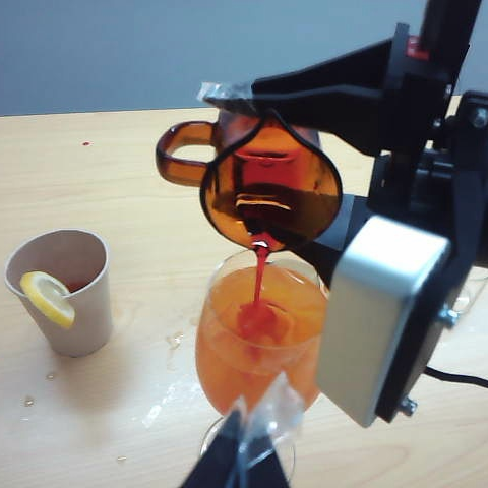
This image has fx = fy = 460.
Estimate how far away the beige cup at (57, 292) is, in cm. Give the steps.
Physical size ≈ 10.4 cm
Edge pixels: (54, 231), (61, 353)
Size in the image = sqrt((61 - 54)^2 + (353 - 231)^2) = 122 px
Distance from the camera = focal length * physical size / size in the image = 460 * 10.4 / 122 = 39.2 cm
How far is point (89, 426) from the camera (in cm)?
36.6
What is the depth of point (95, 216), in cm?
53.4
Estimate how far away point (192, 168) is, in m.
0.197
